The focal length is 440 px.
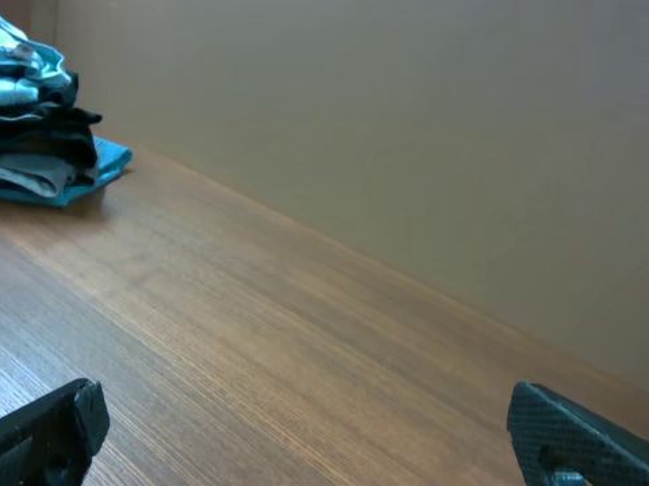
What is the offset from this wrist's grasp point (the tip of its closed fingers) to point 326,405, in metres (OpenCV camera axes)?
(0.005, 0.101, 0.270)

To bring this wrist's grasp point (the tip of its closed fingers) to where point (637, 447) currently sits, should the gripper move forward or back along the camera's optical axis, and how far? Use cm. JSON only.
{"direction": "back", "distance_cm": 2.8}

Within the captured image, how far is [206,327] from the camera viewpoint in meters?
0.408

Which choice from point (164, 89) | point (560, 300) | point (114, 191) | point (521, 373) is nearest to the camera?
point (521, 373)

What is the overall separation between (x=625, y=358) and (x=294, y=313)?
41.0 centimetres

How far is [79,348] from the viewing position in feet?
1.101

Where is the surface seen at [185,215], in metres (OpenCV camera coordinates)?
(-0.195, -0.039, 0.609)

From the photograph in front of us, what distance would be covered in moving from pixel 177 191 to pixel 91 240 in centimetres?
21.8

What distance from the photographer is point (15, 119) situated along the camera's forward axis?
0.449 m

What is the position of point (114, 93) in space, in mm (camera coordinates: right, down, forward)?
(-414, -294, 843)

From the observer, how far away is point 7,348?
315 mm

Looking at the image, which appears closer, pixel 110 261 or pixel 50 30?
pixel 110 261

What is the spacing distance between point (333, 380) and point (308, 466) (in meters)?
0.097

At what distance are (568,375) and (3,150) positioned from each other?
68.6 centimetres

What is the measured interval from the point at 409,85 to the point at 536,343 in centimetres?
37.4

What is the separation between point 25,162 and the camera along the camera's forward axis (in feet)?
1.546

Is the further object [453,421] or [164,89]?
[164,89]

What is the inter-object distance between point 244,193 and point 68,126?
30.8cm

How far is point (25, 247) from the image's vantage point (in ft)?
1.411

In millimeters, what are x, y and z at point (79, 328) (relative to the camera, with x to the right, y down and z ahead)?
(-205, 72, 357)

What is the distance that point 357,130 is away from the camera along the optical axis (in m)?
0.630

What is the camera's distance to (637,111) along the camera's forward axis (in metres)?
0.480

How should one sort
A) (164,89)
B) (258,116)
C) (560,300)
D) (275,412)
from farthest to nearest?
(164,89) → (258,116) → (560,300) → (275,412)

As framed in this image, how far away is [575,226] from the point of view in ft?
1.749

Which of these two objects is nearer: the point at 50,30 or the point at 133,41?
the point at 133,41

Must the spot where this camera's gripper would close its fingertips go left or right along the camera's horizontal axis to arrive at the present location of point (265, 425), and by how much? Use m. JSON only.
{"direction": "left", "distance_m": 0.040}

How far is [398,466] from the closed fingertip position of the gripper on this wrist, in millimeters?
277
